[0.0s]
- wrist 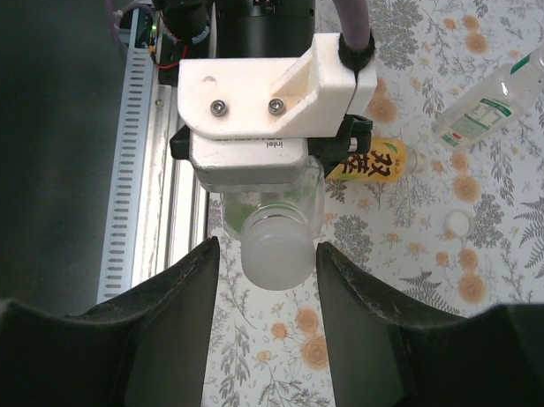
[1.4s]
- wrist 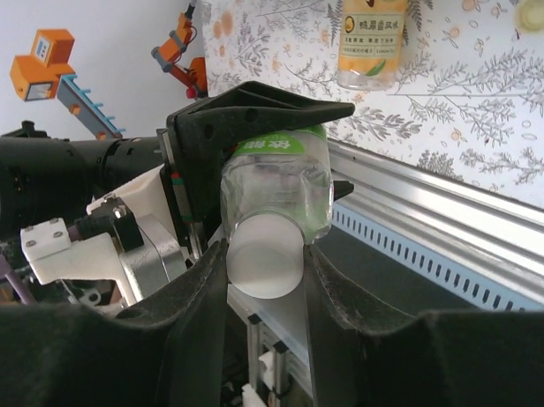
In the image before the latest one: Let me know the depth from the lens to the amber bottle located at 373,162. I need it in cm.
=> 45.1 cm
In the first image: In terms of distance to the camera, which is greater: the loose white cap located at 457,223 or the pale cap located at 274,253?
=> the loose white cap
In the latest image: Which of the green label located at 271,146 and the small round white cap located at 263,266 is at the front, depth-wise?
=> the small round white cap
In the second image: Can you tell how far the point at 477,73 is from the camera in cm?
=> 31.7 cm
